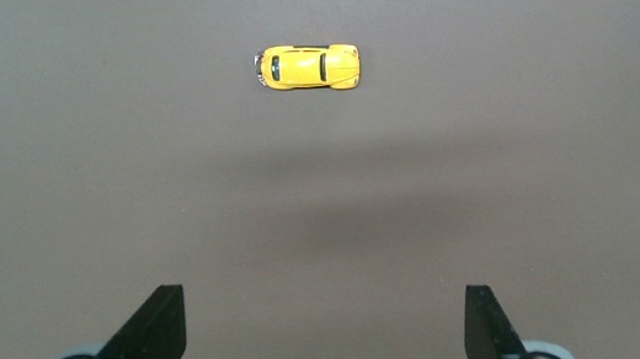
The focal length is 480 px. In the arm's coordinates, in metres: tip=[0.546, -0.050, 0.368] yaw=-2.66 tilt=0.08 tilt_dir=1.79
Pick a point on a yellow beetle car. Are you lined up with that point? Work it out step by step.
Yellow beetle car: pixel (286, 67)
Going straight down, the gripper lands at: (354, 114)
Offset right in the image: about -0.069 m
Offset up in the image: about 0.056 m
Image right, in the arm's axes = (cos(yaw), sin(yaw)) = (cos(-2.66), sin(-2.66)) = (-0.886, -0.463)
Image up, in the arm's axes = (-sin(yaw), cos(yaw)) = (0.463, -0.886)
Move = offset right * image right + offset up * image up = -0.069 * (-0.886, -0.463) + 0.056 * (0.463, -0.886) = (0.087, -0.018) m
Target = tip + move = (0.546, -0.050) + (0.087, -0.018) = (0.633, -0.068) m
Length of the move = sqrt(0.087^2 + (-0.018)^2) = 0.089 m
Lined up (within 0.02 m)? 0.089 >= 0.02, so no
